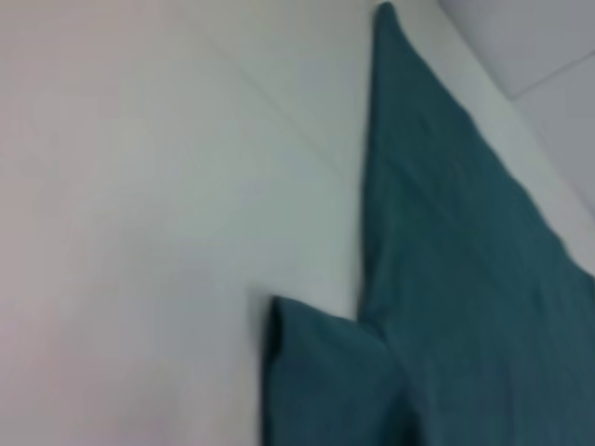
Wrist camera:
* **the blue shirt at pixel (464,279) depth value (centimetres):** 47.1
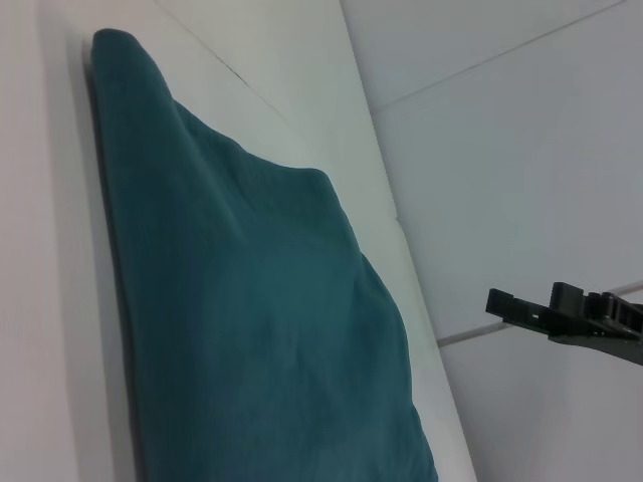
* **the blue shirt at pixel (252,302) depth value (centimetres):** 28.3
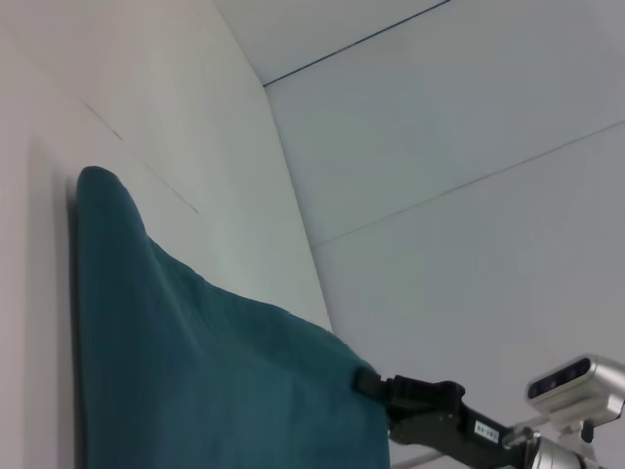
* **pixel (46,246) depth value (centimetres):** 29.7
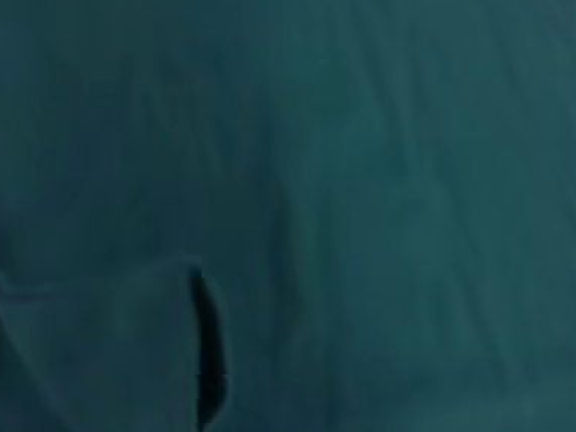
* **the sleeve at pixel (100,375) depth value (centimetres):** 25.8
